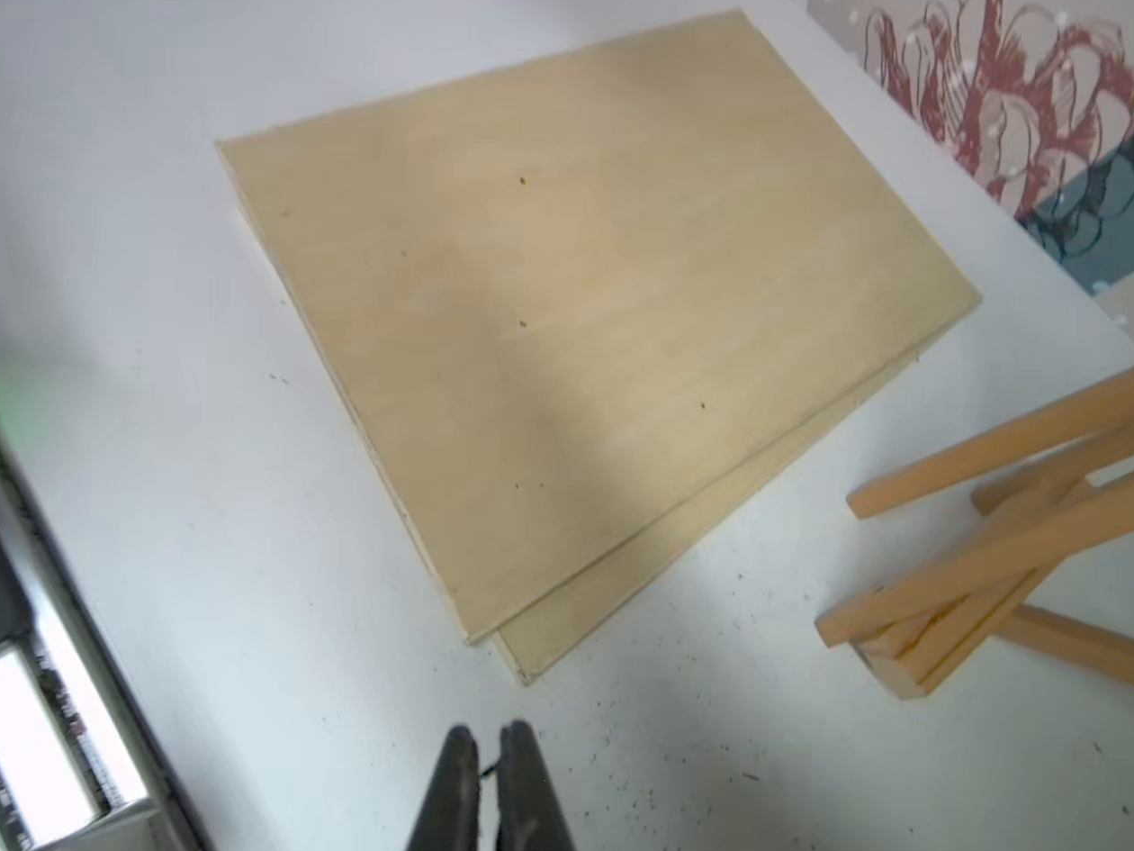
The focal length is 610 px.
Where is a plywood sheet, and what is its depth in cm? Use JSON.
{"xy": [599, 259], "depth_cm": 38.5}
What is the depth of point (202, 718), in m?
0.259
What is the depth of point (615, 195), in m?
0.410
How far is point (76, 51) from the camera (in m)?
0.374
